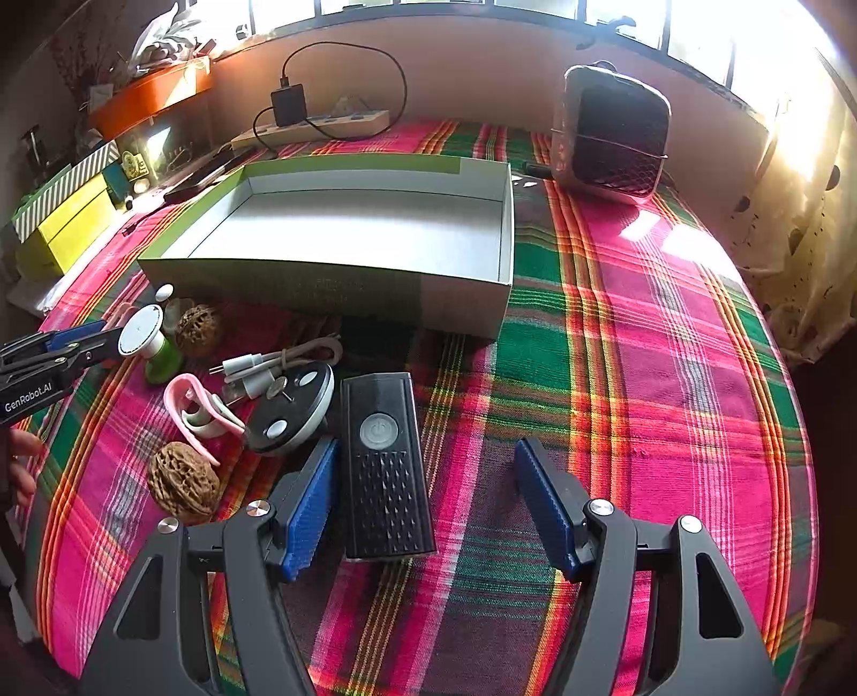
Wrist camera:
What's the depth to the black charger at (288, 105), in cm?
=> 35.4 cm
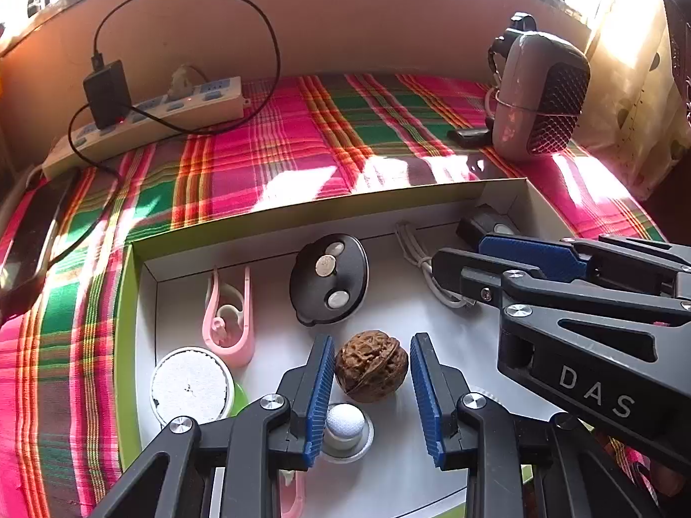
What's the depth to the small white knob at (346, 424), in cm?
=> 9.1 cm
